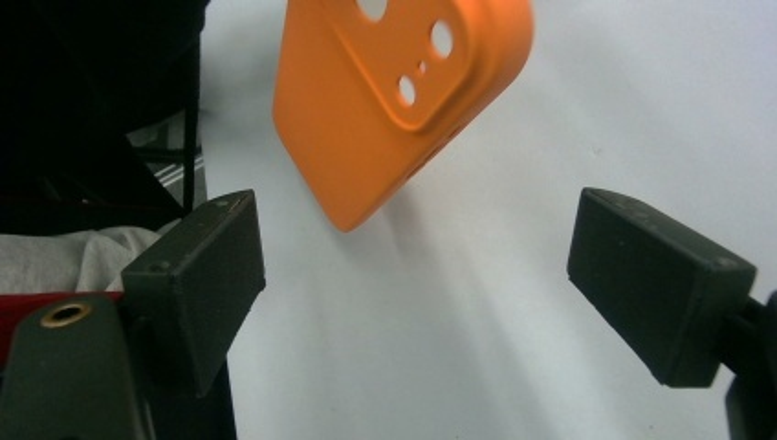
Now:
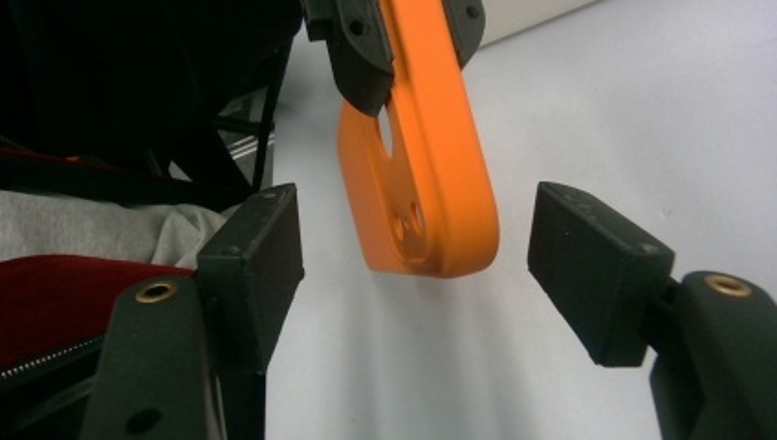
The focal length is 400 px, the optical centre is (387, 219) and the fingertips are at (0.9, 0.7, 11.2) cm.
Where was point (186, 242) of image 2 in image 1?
[115, 264]
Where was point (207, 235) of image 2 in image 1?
[138, 253]
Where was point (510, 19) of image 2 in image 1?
out of view
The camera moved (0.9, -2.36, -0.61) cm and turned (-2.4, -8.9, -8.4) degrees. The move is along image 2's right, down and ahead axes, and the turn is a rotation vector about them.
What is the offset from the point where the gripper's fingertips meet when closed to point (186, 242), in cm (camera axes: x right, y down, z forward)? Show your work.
In image 1: (115, 264)
Lens distortion: small
Without the rotation = (115, 264) rotated by (2.4, 8.9, 8.4) degrees = (196, 212)
Disparity in y = 212 - 242 = -30 px
Pixels from centre = 212 - 219 = -7 px
Depth = (focal length * move down - pixels from centre * move ahead) / disparity = (400 * (-2.36) - (-7) * (-0.61)) / (-30) = (-944 - 4.27) / (-30) = -948.27 / (-30) = 31.6 cm
Right of the camera ~ -16.1 cm
Down from the camera ~ 1.9 cm
From the fingertips = (right, down, depth) - fingertips = (-16.1, 1.9, 31.6) - (0.9, 0.7, 11.2) = (-17.0, 1.2, 20.4) cm
Between the fingers? no
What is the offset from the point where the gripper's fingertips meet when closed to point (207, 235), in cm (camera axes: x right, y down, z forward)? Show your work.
In image 1: (138, 253)
Lens distortion: small
Without the rotation = (138, 253) rotated by (2.4, 8.9, 8.4) degrees = (216, 205)
Disparity in y = 205 - 235 = -30 px
Pixels from centre = 205 - 219 = -14 px
Depth = (focal length * move down - pixels from centre * move ahead) / disparity = (400 * (-2.36) - (-14) * (-0.61)) / (-30) = (-944 - 8.54) / (-30) = -952.54 / (-30) = 31.8 cm
Right of the camera = (x - centre x) * depth / focal length = (207 - 387) * 31.8 / 400 = -14.3 cm
Down from the camera = (y - centre y) * depth / focal length = (235 - 219) * 31.8 / 400 = 1.3 cm
From the fingertips = (right, down, depth) - fingertips = (-14.3, 1.3, 31.8) - (0.9, 0.7, 11.2) = (-15.2, 0.6, 20.6) cm
Between the fingers? no
